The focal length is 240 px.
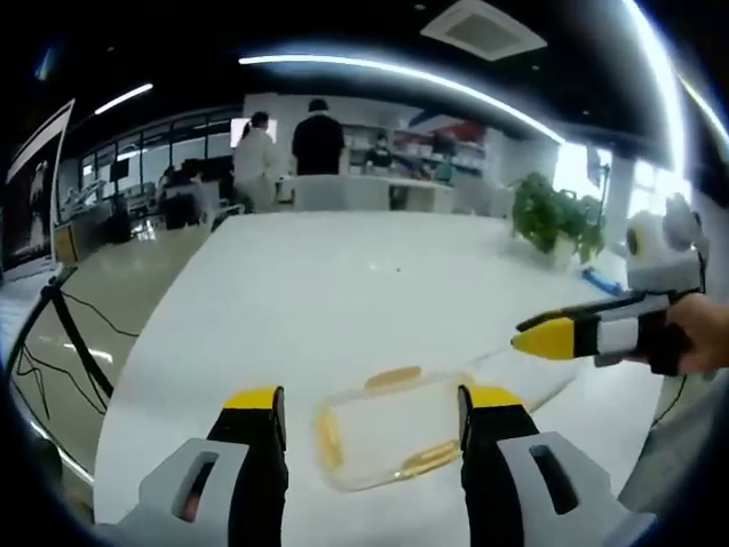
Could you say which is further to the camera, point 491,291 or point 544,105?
point 544,105

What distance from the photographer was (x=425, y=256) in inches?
24.64

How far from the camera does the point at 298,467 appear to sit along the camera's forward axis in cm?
16.1

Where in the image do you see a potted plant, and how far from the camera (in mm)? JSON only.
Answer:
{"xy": [555, 222], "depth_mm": 555}

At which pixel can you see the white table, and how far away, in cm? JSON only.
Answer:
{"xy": [341, 296], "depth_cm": 42.9}

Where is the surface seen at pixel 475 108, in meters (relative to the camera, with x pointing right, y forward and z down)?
(1.886, 3.145, -2.860)

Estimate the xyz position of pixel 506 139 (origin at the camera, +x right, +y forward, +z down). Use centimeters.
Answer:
(265.9, 349.6, -255.6)

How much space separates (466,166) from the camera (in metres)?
3.662

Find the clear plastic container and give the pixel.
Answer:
(381, 431)

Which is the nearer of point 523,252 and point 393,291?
point 393,291

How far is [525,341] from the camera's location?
0.144m

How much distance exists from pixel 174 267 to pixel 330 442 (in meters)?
2.827

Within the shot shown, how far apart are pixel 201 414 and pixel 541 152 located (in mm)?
5217

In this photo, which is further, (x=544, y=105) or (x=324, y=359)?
(x=544, y=105)

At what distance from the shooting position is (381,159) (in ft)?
10.308

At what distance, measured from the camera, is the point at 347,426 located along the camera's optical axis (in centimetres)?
20.8

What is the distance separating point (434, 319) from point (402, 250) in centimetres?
31.8

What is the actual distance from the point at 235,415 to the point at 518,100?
439.9 cm

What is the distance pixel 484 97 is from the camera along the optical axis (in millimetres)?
2666

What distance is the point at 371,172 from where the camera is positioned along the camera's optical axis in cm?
316.4
